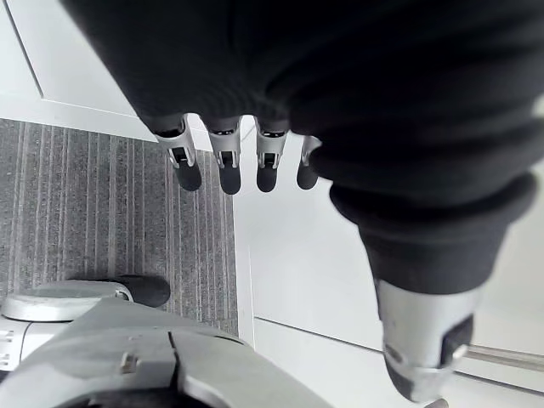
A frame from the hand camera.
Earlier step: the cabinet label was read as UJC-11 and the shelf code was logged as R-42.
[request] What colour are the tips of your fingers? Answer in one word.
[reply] Black
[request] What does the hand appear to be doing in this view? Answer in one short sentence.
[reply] The hand seems to be reaching over a white surface with nothing visibly in its grip.
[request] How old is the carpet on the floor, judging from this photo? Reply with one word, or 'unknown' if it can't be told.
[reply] Unknown
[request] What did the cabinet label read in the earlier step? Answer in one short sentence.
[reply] The cabinet label read UJC-11.
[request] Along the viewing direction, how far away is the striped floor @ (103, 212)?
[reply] 49.6cm.
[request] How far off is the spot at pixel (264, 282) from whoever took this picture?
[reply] 52.7cm.
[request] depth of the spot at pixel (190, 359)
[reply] 8.2cm.
